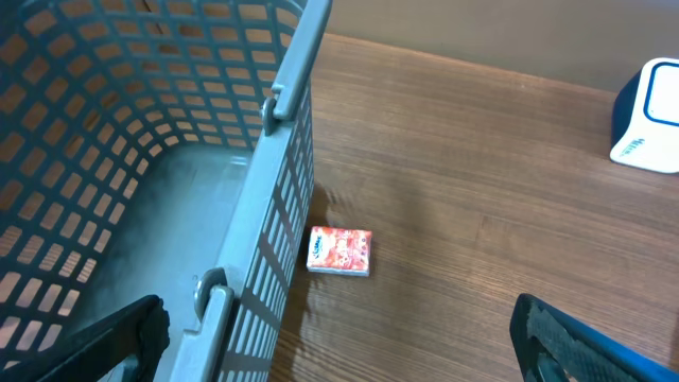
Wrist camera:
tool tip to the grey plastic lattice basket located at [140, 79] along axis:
13.3 in
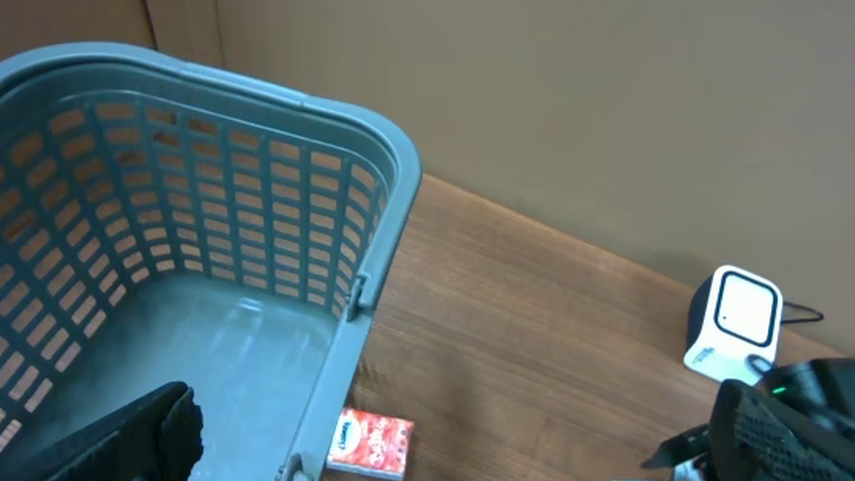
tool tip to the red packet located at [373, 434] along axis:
10.8 in
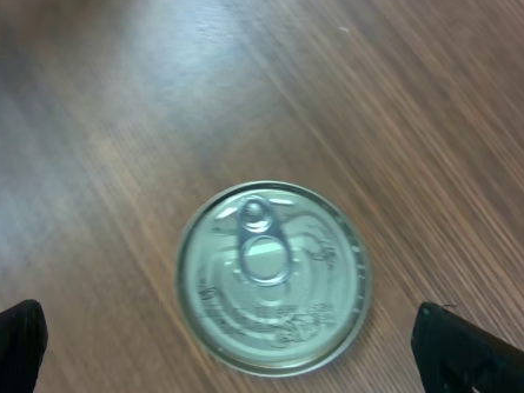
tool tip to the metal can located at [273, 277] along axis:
2.2 in
